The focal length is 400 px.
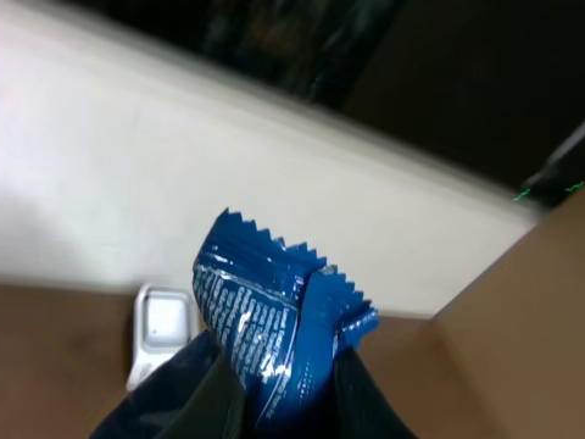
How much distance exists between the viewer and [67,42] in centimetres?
39.9

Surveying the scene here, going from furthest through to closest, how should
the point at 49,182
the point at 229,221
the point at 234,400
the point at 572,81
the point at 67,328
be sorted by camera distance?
the point at 572,81
the point at 67,328
the point at 49,182
the point at 229,221
the point at 234,400

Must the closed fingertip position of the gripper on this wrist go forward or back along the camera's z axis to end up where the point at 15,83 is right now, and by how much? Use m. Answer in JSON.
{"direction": "forward", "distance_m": 0.309}

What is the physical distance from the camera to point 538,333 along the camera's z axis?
2.926 feet

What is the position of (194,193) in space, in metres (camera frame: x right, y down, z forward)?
(-0.142, -0.038, 0.569)

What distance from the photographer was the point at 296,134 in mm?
562

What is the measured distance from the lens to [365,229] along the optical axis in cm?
75.4

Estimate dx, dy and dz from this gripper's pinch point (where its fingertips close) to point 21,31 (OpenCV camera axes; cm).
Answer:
(-26.4, -22.0, 28.4)

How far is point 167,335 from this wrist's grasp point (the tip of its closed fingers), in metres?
0.519

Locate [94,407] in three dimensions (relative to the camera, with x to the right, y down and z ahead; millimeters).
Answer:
(-261, 248, 507)

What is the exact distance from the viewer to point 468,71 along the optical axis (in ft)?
2.675

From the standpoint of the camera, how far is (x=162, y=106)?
0.471 m

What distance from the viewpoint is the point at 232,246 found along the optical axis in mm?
88

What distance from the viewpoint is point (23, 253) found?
0.543 m

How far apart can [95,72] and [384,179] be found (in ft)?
1.509

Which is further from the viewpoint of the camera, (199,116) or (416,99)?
(416,99)

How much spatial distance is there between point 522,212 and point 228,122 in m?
0.716

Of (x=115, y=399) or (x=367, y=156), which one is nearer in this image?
(x=115, y=399)

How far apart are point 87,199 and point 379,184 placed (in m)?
0.456

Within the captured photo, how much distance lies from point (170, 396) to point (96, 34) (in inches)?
17.67

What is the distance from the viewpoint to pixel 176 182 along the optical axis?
21.53 inches

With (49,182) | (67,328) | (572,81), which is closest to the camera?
(49,182)

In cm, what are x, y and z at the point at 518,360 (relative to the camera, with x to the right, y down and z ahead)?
(51.8, 32.3, 91.5)

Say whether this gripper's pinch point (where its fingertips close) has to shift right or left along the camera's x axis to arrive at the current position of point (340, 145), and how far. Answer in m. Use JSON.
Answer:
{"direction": "right", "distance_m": 0.076}

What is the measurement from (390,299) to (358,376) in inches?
37.07

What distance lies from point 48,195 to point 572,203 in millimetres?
1009

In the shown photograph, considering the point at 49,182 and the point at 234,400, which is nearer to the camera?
the point at 234,400
